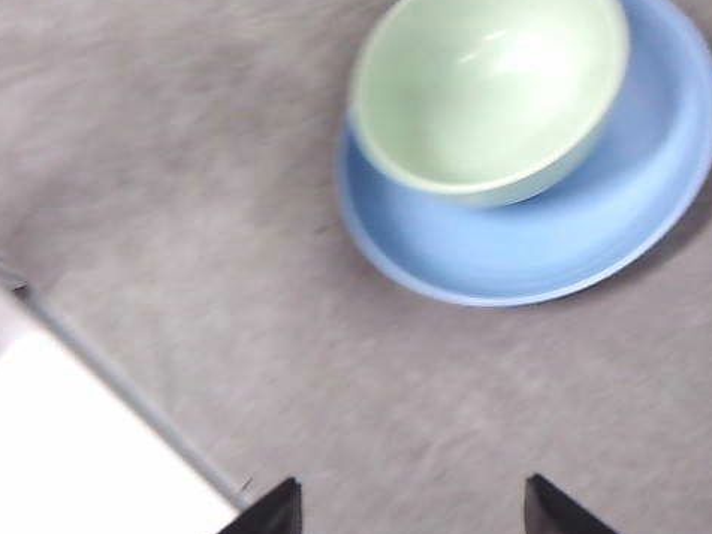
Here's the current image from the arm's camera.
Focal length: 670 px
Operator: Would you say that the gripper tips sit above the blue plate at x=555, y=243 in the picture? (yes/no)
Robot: no
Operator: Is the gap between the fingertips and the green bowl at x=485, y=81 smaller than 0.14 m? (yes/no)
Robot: no
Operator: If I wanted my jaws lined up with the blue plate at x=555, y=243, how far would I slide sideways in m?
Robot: 0.076 right
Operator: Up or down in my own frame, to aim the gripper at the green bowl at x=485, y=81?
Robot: up
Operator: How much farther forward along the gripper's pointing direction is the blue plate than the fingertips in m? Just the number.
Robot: 0.243
